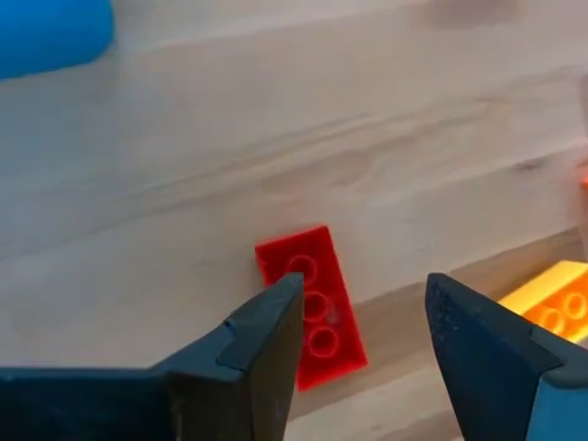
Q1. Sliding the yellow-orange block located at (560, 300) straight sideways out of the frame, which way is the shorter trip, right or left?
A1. right

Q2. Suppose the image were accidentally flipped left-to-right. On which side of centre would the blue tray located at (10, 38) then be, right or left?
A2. right

